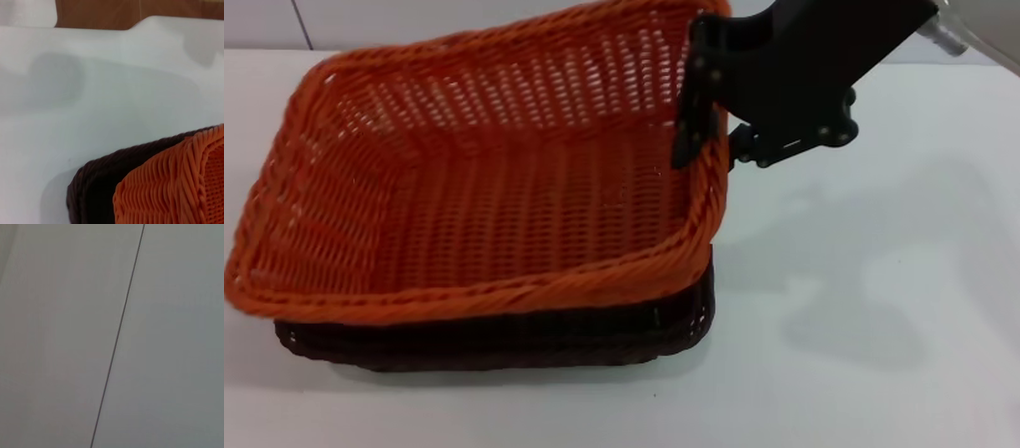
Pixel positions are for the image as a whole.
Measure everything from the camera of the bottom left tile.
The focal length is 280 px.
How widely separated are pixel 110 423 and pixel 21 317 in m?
0.339

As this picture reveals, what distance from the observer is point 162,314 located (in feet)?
1.655

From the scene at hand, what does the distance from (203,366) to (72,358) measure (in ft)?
0.861

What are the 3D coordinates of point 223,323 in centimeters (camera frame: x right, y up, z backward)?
(17.6, 2.0, -45.2)

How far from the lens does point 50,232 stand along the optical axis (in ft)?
2.242

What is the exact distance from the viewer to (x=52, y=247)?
2.199 feet

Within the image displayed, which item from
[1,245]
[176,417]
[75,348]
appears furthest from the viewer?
[1,245]

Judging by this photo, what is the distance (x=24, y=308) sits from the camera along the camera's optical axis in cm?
68.4

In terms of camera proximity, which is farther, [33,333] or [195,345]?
[33,333]

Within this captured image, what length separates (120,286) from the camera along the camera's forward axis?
21.98 inches

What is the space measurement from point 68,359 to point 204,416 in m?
0.286

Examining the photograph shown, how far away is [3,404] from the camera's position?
26.05 inches

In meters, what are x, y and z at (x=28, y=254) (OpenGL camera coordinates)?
(-0.207, 0.201, -0.709)

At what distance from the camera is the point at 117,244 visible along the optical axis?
22.84 inches

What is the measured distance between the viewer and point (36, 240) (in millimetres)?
703

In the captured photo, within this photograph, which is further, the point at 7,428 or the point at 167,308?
the point at 7,428

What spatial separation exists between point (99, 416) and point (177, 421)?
0.481 feet
